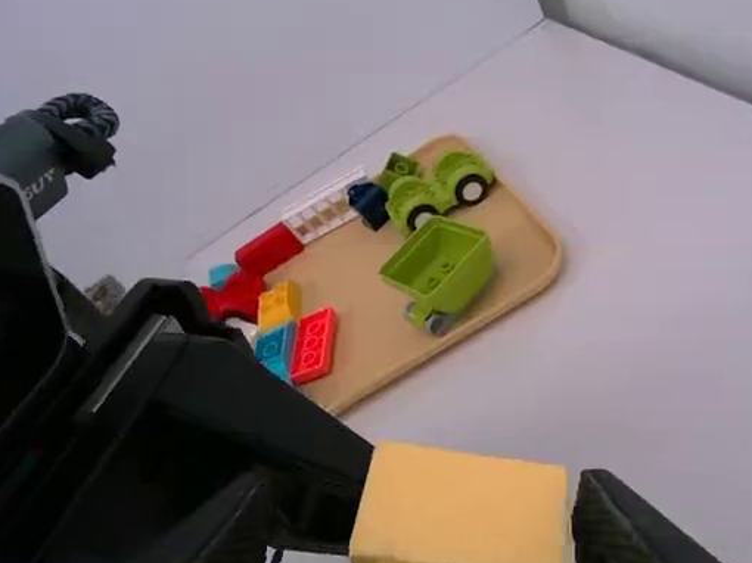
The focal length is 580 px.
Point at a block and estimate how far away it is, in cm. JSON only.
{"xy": [460, 515], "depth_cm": 8.9}
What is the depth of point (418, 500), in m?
0.09
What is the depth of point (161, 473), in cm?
11.4
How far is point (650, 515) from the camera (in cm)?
7.4
